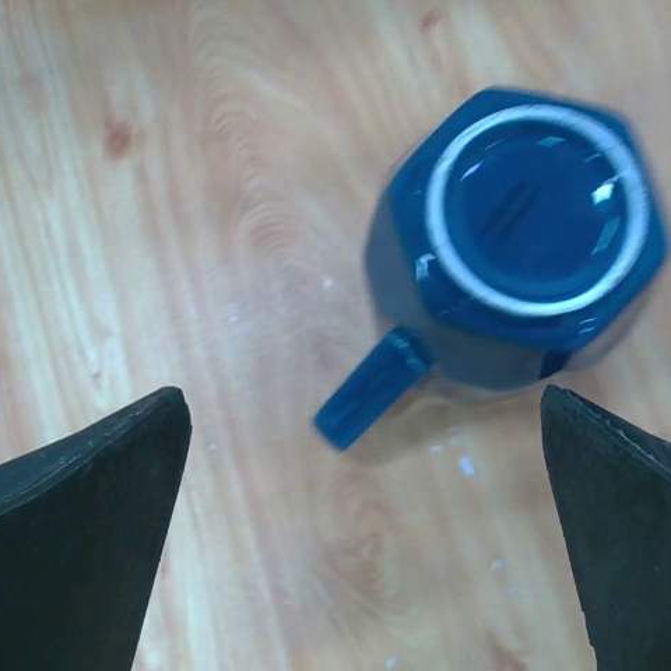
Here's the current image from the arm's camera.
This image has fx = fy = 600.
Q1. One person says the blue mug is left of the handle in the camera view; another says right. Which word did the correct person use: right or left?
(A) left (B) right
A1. (B) right

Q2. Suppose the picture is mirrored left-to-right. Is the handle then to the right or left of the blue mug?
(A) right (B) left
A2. (A) right

